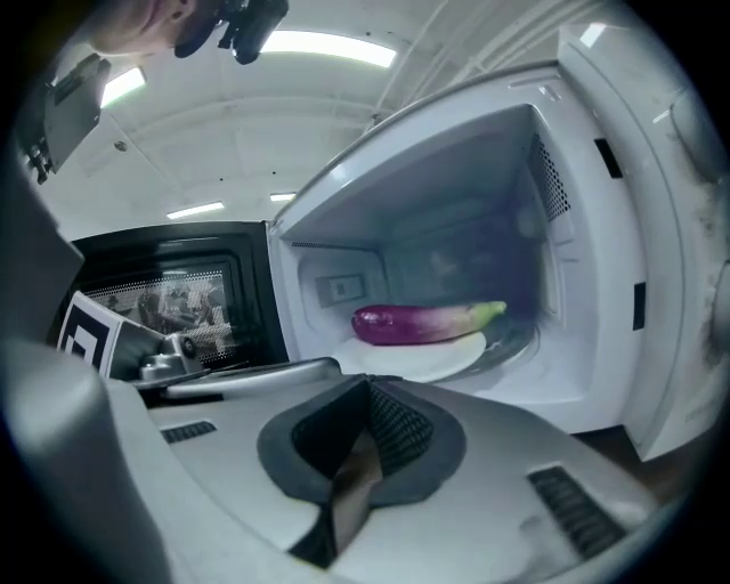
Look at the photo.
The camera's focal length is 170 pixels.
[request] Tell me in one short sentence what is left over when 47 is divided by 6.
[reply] Dividing 47 by 6 leaves a remainder of 5.
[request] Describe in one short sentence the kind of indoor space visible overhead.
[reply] It is an indoor space with a white ceiling and bright rectangular lights.
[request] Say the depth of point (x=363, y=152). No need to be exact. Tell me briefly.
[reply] Roughly 114 mm.
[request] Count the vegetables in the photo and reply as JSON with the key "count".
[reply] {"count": 1}
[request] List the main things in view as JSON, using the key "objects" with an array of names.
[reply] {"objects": ["microwave", "eggplant", "white plate", "gripper", "black and white marker", "ceiling lights"]}
